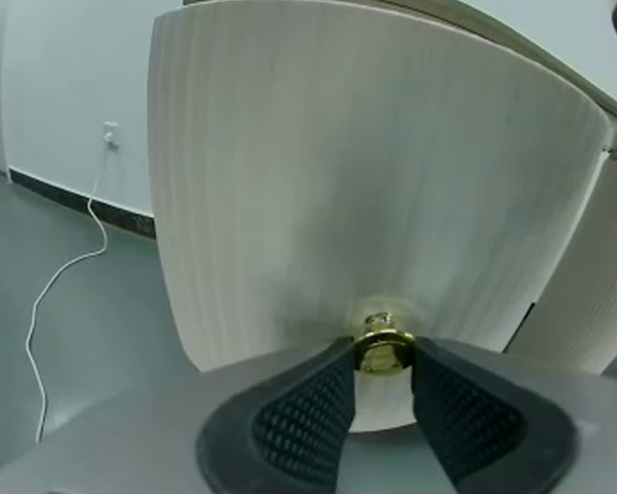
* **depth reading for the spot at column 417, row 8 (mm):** 129
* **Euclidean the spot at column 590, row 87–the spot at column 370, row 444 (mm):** 792
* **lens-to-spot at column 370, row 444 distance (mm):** 590
